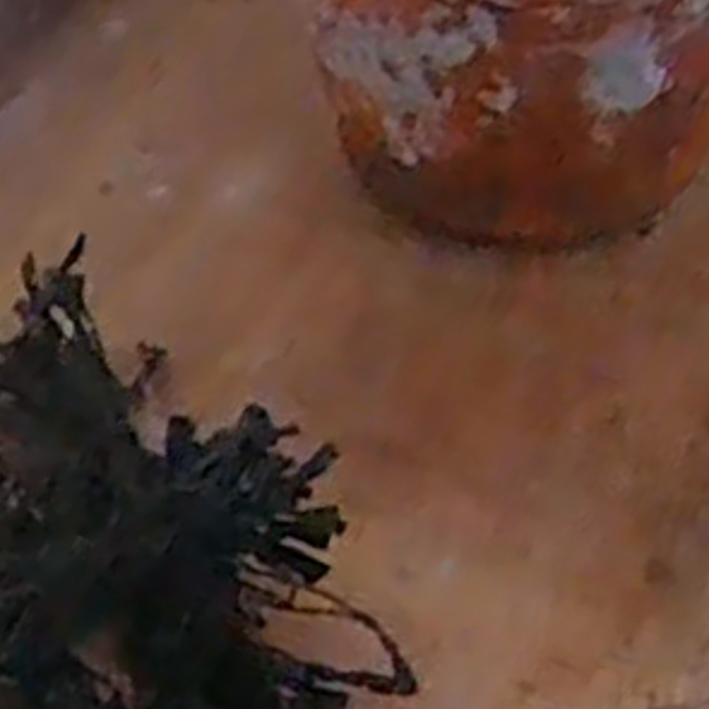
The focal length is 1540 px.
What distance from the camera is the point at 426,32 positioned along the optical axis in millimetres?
535

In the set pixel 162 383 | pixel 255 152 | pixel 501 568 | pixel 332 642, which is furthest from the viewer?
pixel 255 152

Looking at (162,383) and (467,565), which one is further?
(162,383)

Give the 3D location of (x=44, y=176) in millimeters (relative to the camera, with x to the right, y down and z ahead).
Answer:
(-137, -78, 668)

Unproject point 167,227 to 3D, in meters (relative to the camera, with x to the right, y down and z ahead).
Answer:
(-0.079, -0.053, 0.641)

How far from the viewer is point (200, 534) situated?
472 mm

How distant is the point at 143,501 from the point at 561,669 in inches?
5.50

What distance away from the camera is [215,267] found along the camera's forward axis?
614 millimetres

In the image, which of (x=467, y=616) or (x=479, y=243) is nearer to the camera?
(x=467, y=616)

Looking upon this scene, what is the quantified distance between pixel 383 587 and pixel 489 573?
0.117ft

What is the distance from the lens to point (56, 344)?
1.818 ft

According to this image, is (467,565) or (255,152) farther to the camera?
(255,152)

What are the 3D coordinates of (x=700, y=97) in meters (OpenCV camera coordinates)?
(0.124, -0.093, 0.567)

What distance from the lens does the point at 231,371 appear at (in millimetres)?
585

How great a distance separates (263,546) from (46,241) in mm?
226

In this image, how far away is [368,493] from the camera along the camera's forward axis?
54.0 centimetres

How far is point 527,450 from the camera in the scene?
55.5cm

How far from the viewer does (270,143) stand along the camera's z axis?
64.5 centimetres

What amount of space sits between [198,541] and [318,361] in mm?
129

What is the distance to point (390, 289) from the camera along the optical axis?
1.988 feet

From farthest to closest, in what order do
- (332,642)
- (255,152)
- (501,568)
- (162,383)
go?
(255,152) > (162,383) > (501,568) > (332,642)

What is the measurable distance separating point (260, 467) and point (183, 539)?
1.28 inches

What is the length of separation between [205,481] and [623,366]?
6.97 inches
